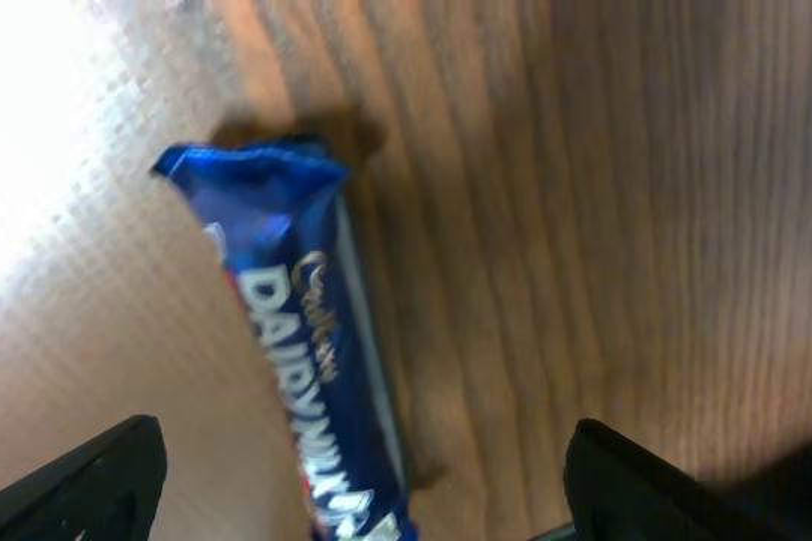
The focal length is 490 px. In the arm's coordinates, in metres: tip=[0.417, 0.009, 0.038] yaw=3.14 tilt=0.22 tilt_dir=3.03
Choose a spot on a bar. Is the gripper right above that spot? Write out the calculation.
Bar: pixel (306, 361)
Where the gripper would land: (338, 379)
Offset right in the picture ≈ -0.007 m
Offset up in the picture ≈ 0.007 m
Picture right, in the arm's axes = (cos(yaw), sin(yaw)) = (cos(3.14), sin(3.14)) = (-1.000, 0.002)
Picture up, in the arm's axes = (-sin(yaw), cos(yaw)) = (-0.002, -1.000)
Move = offset right × picture right + offset up × picture up = -0.007 × (-1.000, 0.002) + 0.007 × (-0.002, -1.000) = (0.007, -0.007) m
New position = tip + move = (0.417, 0.009) + (0.007, -0.007) = (0.424, 0.002) m
Length of the move = √(0.007² + (-0.007)²) = 0.010 m
Lined up (within 0.02 m)? 0.010 < 0.02, so yes
